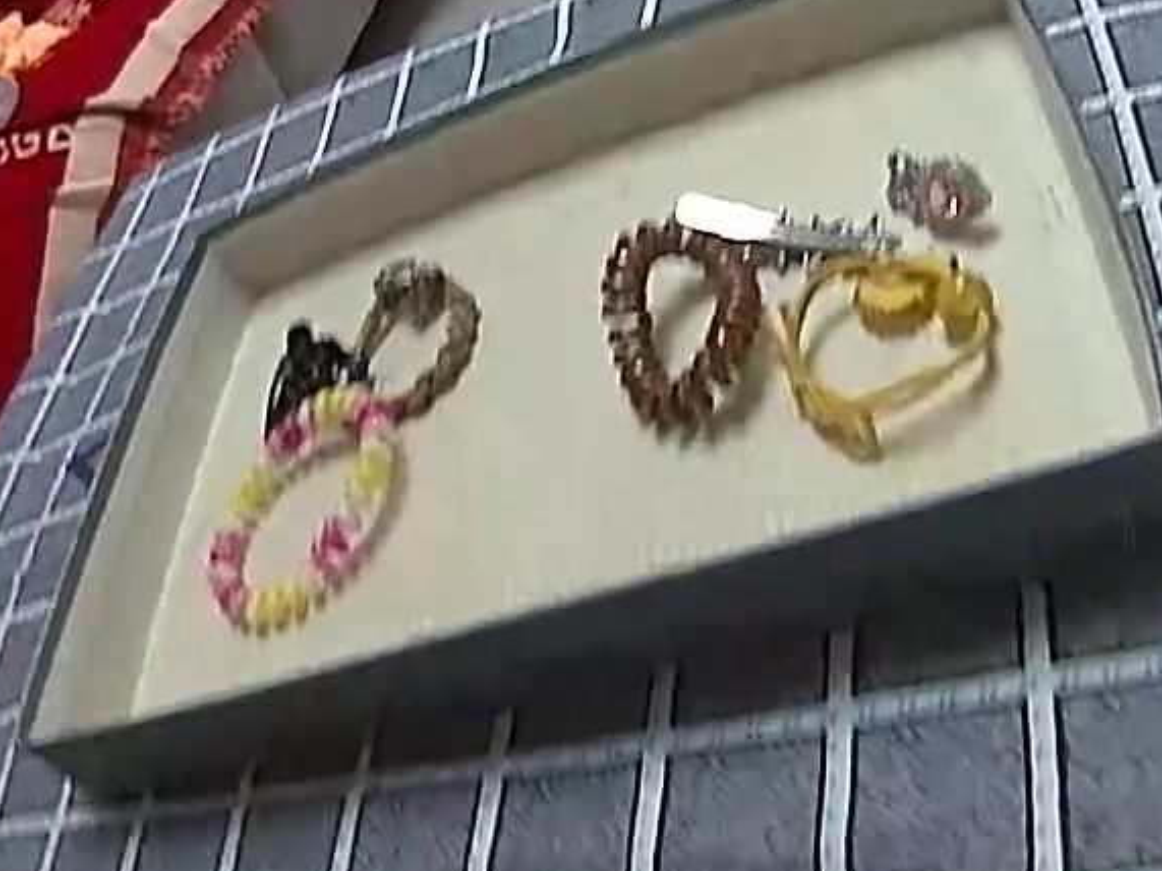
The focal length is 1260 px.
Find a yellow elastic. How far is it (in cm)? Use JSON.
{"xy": [900, 296], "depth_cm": 28.8}
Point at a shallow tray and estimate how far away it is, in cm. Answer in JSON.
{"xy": [550, 536], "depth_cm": 29.7}
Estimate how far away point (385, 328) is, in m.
0.374
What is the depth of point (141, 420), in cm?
36.7
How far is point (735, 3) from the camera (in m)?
0.352
